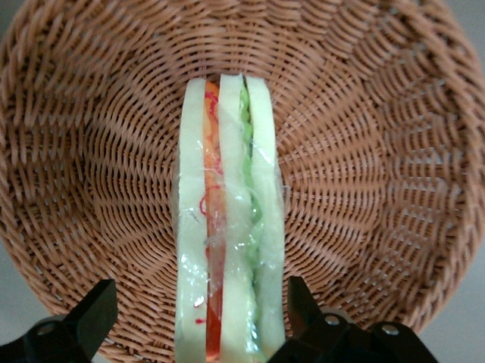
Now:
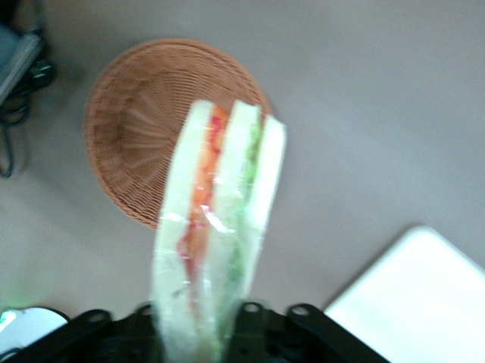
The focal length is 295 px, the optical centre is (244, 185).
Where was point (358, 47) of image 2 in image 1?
out of view
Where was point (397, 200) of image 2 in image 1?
out of view
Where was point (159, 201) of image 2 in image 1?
[175, 311]
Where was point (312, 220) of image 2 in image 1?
out of view
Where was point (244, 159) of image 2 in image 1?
moved
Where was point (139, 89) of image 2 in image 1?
[117, 71]
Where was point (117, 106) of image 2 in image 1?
[65, 115]
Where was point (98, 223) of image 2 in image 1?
hidden
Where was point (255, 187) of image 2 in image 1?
moved
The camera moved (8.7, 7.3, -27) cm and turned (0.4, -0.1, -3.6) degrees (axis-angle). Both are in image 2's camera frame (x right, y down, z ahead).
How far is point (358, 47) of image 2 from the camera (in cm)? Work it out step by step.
Match in image 1: out of view, so can't triangulate
Depth ≈ 43.9 cm
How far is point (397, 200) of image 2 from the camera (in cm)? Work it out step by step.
Match in image 1: out of view, so can't triangulate
Depth ≈ 49.5 cm
